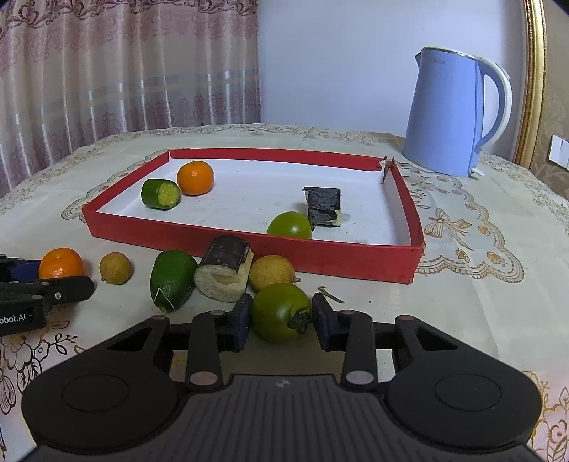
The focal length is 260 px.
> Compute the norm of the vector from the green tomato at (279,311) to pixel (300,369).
Estimated: 3.5 centimeters.
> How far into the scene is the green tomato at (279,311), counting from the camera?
Looks like 13.7 centimeters.
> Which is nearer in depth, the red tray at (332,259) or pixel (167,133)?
Should be the red tray at (332,259).
